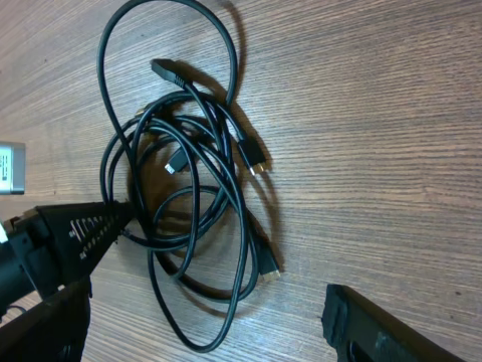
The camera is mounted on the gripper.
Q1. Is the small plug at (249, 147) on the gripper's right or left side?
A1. Right.

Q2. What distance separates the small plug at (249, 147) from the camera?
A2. Around 24.1 cm.

